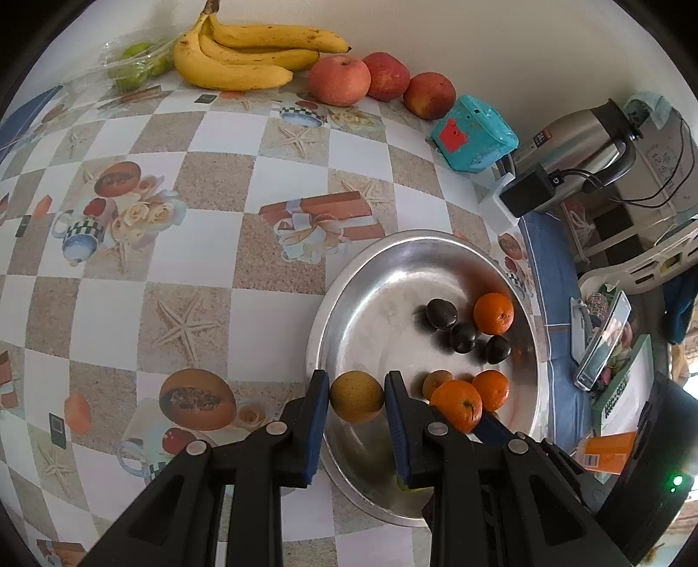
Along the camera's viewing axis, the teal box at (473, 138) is 0.247 metres out.
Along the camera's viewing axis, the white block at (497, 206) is 0.273 metres out.
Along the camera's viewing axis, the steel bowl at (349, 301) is 0.180 metres out.
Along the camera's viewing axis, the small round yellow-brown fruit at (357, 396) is 0.114 metres out.
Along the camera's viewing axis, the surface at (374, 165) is 0.243 metres out.
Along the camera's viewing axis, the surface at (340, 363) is 0.180 metres out.
